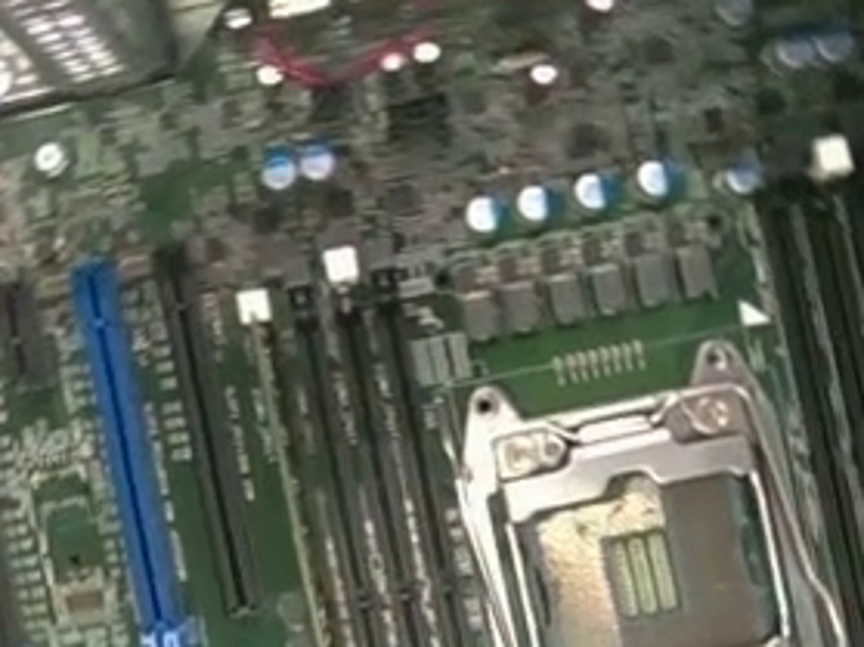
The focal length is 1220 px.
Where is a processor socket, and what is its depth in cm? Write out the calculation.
Location: (664, 605)
Endpoints: (494, 603), (804, 543)
Size in pixels = √((804 - 494)² + (603 - 543)²) = 316 px
Physical size ≈ 7.5 cm
Distance from the camera = focal length × physical size / size in pixels = 1220 × 7.5 / 316 = 29.0 cm
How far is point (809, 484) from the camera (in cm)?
29.0
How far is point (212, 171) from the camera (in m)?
0.302
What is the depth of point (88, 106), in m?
0.305
